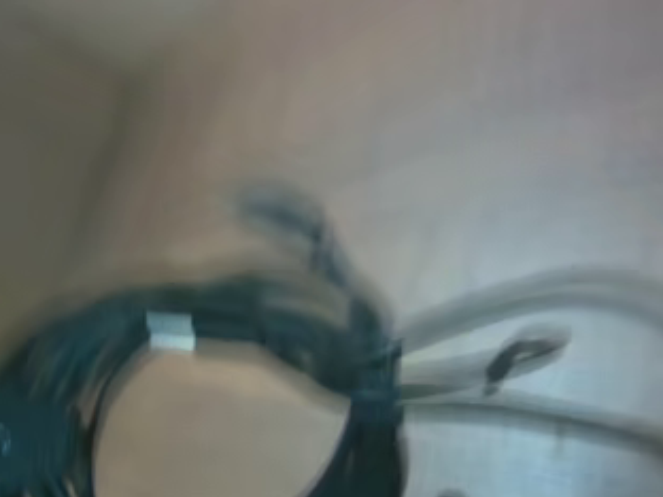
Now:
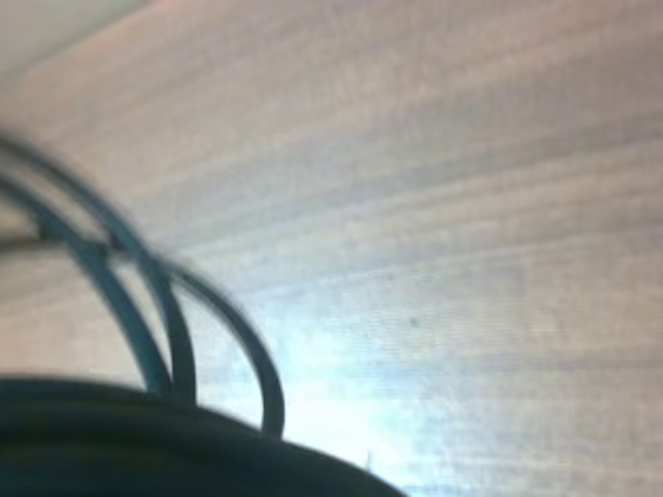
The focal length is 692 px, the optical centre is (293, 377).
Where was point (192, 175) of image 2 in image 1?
[390, 81]
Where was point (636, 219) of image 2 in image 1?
out of view
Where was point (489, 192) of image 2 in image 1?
out of view
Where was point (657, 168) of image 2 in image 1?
out of view
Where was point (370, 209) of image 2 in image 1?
[602, 104]
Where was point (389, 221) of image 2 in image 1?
[627, 118]
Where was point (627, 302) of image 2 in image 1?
out of view
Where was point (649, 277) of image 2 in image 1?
out of view
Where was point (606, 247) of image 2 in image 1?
out of view
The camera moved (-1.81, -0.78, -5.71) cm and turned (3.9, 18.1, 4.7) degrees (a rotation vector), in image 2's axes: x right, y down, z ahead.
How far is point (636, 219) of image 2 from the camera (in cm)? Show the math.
Match in image 1: out of view, so can't triangulate
Depth ≈ 28.6 cm
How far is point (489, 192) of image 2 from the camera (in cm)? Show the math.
Match in image 1: out of view, so can't triangulate
Depth ≈ 33.1 cm
